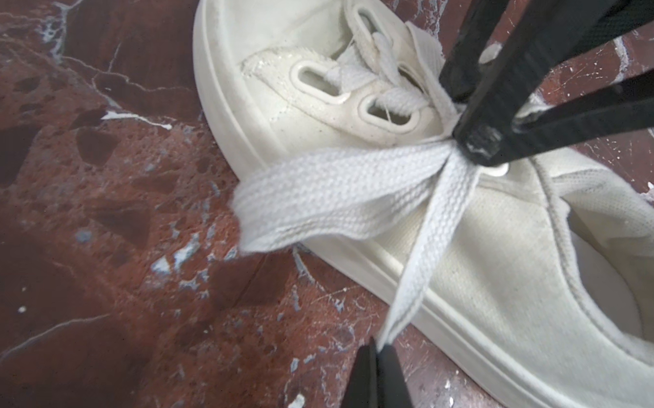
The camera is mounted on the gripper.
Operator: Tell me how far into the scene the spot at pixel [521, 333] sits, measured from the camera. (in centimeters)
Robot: 9.8 cm
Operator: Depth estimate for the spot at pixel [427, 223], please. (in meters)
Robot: 0.091 m
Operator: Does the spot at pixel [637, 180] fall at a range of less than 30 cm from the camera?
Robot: Yes
